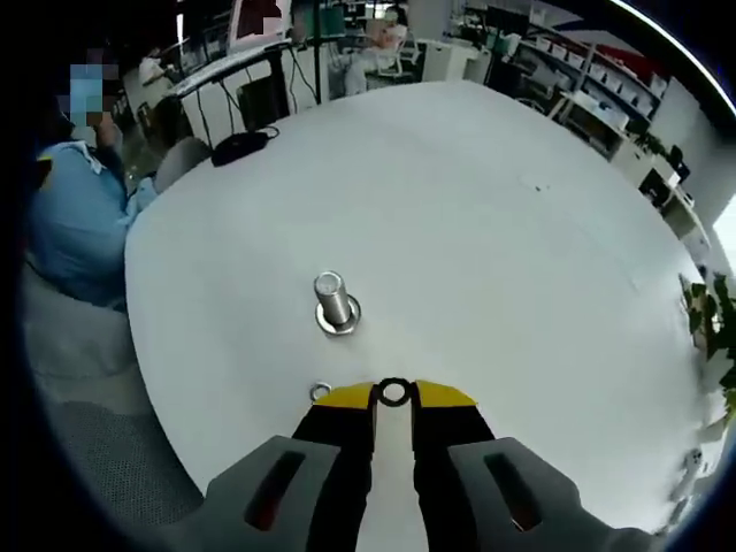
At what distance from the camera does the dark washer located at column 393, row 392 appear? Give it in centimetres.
17.4 cm.

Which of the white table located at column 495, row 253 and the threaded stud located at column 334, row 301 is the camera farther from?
The white table.

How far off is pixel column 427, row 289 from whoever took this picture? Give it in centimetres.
22.3 cm.

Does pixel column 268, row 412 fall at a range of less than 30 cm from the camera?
Yes.

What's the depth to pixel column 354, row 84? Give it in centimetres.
167.3 cm.

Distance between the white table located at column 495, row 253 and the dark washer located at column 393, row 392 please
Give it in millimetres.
180 mm.

